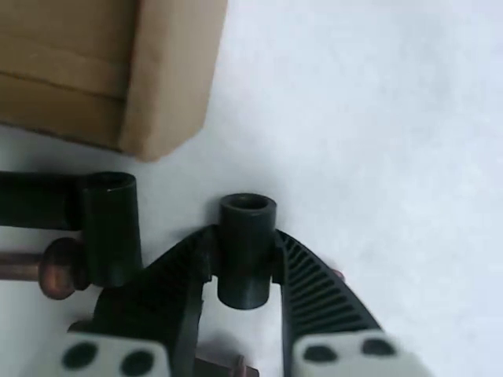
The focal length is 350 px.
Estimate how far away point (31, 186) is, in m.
0.12
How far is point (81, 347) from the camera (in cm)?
7.7
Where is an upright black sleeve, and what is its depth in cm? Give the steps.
Location: (246, 271)
Opposite edges: (239, 308), (252, 193)
Span in the image = √((252 − 239)² + (308 − 193)²) = 116 px
Real span ≈ 4.3 cm
Distance = focal length × real span / span in the image = 350 × 4.3 / 116 = 13.0 cm
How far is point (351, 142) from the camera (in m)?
0.13
